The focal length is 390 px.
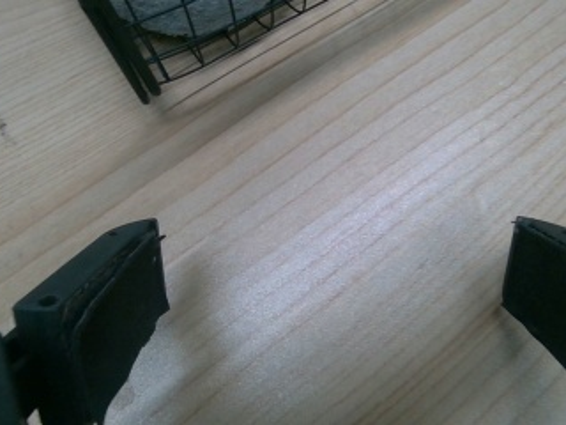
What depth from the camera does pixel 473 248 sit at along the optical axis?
0.356ft

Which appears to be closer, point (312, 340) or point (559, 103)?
point (312, 340)

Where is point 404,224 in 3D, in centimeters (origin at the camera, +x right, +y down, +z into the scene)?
(3.6, 0.3, 11.3)

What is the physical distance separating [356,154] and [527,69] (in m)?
0.07

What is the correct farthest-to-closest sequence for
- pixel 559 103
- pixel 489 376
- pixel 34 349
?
pixel 559 103 > pixel 489 376 > pixel 34 349

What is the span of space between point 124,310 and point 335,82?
100mm

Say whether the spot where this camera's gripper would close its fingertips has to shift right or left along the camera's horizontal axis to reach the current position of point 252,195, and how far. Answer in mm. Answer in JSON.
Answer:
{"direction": "left", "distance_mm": 22}

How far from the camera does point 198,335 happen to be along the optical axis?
0.11 meters

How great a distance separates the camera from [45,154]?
132mm

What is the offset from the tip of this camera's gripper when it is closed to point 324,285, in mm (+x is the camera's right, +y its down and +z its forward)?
(-1, 13, -5)

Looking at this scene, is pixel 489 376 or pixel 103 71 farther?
pixel 103 71

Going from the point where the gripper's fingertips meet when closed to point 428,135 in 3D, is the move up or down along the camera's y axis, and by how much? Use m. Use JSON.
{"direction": "up", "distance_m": 0.032}

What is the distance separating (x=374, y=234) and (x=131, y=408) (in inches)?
3.18

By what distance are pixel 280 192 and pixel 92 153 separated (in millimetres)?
66

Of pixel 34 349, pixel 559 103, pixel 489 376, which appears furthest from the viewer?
pixel 559 103

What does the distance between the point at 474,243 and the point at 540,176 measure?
0.03 metres

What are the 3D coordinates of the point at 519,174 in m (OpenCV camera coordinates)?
(0.073, -0.012, 0.116)

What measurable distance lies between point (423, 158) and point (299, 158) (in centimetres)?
3.9

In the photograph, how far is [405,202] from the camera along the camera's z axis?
0.378 feet

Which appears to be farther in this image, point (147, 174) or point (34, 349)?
point (147, 174)

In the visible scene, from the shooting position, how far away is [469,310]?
0.10 m

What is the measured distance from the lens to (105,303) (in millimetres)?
67

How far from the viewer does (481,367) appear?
9.7 centimetres

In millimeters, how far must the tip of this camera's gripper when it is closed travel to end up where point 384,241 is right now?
17

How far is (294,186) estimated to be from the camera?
0.12 m

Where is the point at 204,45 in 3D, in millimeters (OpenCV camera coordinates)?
(-29, -63, 144)

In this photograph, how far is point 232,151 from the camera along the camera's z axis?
12.7cm
